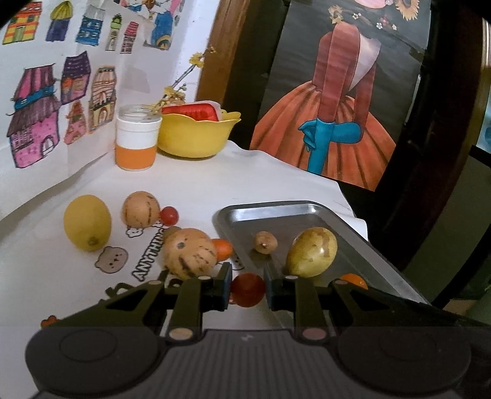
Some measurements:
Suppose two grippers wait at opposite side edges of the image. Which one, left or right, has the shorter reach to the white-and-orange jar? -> left
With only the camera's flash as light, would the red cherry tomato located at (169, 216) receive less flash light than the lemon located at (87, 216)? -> yes
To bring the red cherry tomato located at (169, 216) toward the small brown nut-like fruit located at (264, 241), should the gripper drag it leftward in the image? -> no
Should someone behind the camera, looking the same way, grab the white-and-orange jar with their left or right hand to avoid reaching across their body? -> left
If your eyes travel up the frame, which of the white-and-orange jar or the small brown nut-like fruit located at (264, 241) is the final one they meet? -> the white-and-orange jar
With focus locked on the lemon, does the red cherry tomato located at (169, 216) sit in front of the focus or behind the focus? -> behind the focus
